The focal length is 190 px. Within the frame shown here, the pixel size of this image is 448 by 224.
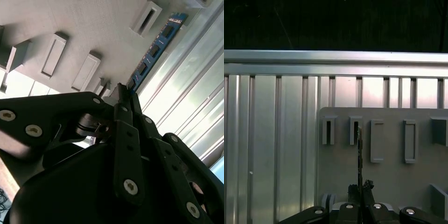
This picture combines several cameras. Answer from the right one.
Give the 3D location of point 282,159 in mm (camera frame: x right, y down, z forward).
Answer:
(-78, 69, 274)

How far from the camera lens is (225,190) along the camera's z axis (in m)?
0.281

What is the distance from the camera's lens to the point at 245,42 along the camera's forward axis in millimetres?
1106

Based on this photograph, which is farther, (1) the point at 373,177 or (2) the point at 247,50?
(2) the point at 247,50

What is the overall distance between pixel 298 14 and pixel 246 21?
0.308 meters

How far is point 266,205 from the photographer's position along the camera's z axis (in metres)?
0.276

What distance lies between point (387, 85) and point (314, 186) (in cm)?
18.1

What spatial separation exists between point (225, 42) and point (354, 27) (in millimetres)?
760

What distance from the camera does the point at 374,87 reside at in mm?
266

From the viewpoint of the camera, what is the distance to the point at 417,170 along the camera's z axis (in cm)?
25.4

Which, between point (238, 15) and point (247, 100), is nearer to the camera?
point (247, 100)

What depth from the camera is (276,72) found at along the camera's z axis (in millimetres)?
276

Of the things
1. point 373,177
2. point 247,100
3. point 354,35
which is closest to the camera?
point 373,177

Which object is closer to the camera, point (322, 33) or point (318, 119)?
point (318, 119)

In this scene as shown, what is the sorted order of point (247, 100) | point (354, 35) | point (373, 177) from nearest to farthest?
1. point (373, 177)
2. point (247, 100)
3. point (354, 35)

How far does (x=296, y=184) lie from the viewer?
0.893 feet

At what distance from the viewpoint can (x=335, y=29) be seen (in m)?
1.072

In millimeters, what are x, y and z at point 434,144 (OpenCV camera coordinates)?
(140, 47, 253)

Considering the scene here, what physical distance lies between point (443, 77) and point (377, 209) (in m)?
0.227

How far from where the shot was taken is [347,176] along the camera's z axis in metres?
0.261

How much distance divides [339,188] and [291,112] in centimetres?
13.0

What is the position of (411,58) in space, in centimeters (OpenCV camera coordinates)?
(11.0, -7.7, 26.1)

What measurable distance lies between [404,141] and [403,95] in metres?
0.066
